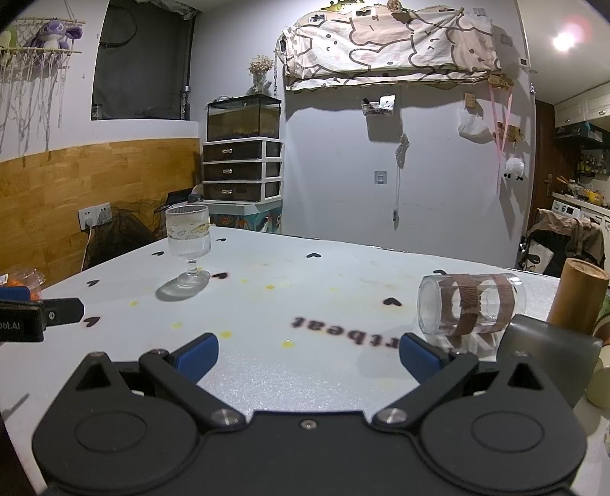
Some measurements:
Prompt: Need depth of point (x=275, y=174) from the camera.
Response: 119.9 cm

Prompt: Is it point (x=252, y=348) or the white table seen at (x=323, y=275) that's closer to the camera? Not visible? Then just say "not visible".
Response: point (x=252, y=348)

